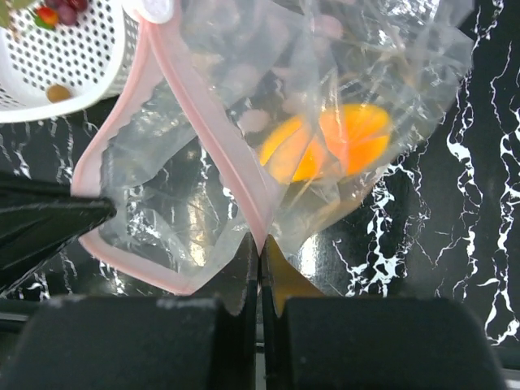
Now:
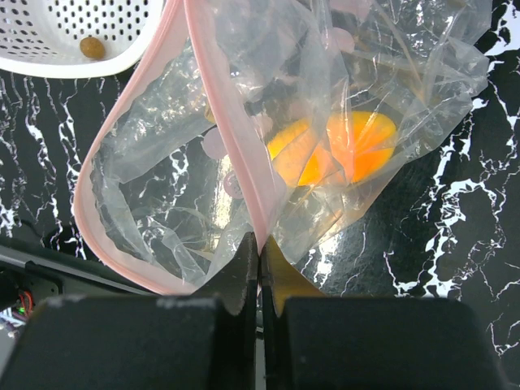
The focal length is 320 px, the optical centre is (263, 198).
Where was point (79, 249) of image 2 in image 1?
[43, 294]
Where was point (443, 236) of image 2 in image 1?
[379, 217]
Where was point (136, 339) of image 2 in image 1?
on the gripper
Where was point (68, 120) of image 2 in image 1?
[22, 166]
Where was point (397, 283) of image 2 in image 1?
[350, 268]
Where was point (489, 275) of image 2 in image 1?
[425, 245]
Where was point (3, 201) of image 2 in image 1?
out of view
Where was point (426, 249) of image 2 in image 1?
[368, 232]
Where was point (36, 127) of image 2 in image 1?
out of view
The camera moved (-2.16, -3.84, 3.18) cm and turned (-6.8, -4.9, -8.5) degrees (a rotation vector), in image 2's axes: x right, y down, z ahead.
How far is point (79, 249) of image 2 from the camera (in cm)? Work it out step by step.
Match in image 1: (43, 294)
Lens distortion: small
Corrected for the turn = (43, 294) rotated by (6.8, 4.9, 8.5) degrees = (77, 221)
Shift in y = 221 − 249 = -28 px
Pixels from centre = 221 − 198 = 23 px
Depth = (focal length × move down − pixels from centre × move ahead) ÷ shift = (320 × (-3.84) − 23 × 3.18) ÷ (-28) = (-1228.8 − 73.14) ÷ (-28) = -1301.94 ÷ (-28) = 46.5 cm
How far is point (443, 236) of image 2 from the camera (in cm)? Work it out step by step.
Match in image 1: (379, 217)
Lens distortion: small
Corrected for the turn = (379, 217) rotated by (6.8, 4.9, 8.5) degrees = (409, 199)
Shift in y = 199 − 236 = -37 px
Pixels from centre = 199 − 198 = 1 px
Depth = (focal length × move down − pixels from centre × move ahead) ÷ shift = (320 × (-3.84) − 1 × 3.18) ÷ (-37) = (-1228.8 − 3.18) ÷ (-37) = -1231.98 ÷ (-37) = 33.3 cm
